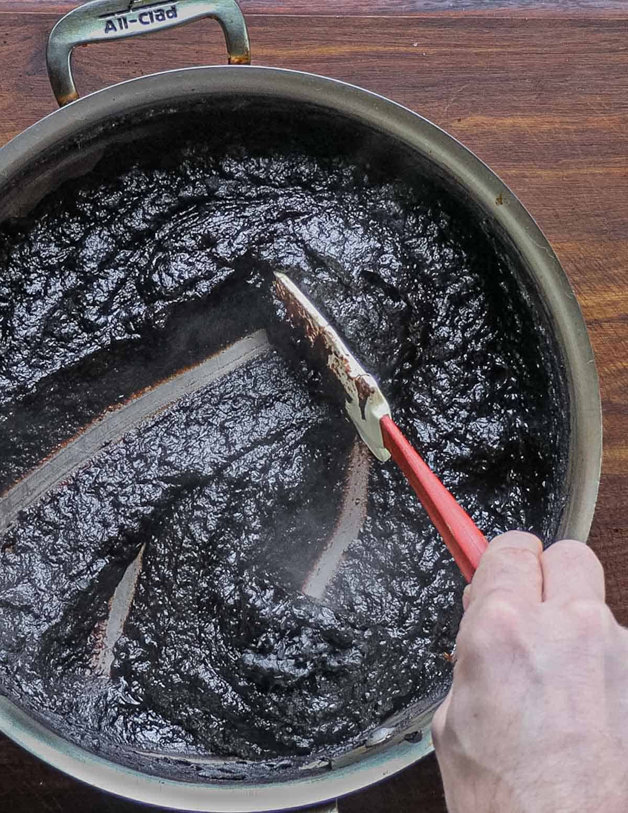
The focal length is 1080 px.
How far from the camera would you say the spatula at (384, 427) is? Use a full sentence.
The spatula at (384, 427) lies at roughly 10.3 inches from the camera.
